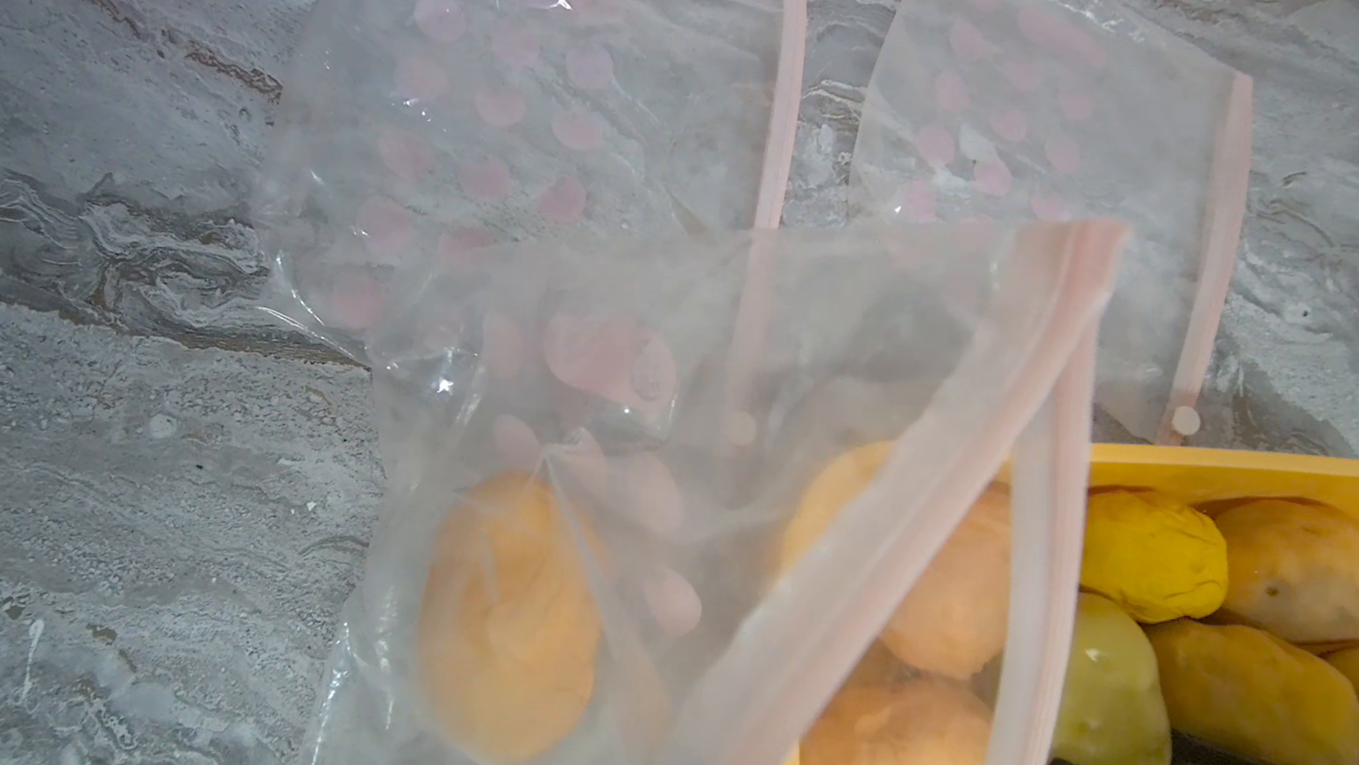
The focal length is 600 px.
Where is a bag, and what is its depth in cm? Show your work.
Location: (1043, 107)
Opposite edges: (876, 62), (1228, 279)
Size in the image = √((1228 − 876)² + (279 − 62)²) = 414 px
Actual size ≈ 23.9 cm
Distance = focal length × actual size / size in the image = 600 × 23.9 / 414 = 34.6 cm
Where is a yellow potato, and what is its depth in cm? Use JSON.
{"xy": [1315, 573], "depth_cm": 27.9}
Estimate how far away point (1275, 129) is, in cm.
39.6
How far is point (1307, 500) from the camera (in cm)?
29.3
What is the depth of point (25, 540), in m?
0.24
